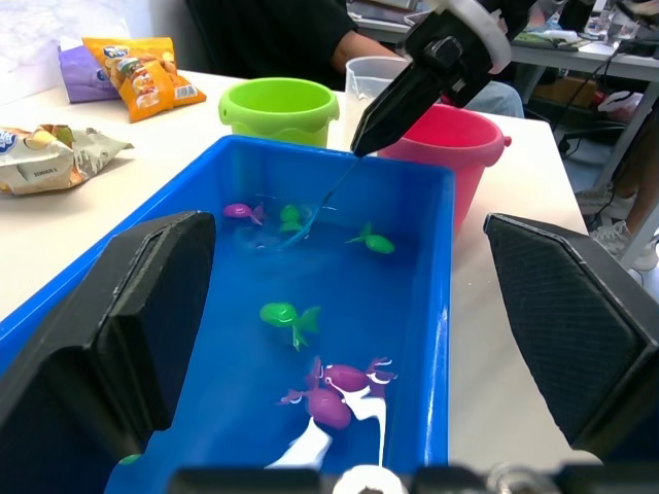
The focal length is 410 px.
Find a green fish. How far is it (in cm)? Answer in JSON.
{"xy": [280, 314], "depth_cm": 25.6}
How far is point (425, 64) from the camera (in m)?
0.244
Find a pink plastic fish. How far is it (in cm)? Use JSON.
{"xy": [239, 210], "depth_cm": 34.7}
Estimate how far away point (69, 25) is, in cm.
66.3
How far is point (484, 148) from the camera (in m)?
0.296
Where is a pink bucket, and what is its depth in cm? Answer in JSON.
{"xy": [456, 139], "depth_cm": 38.8}
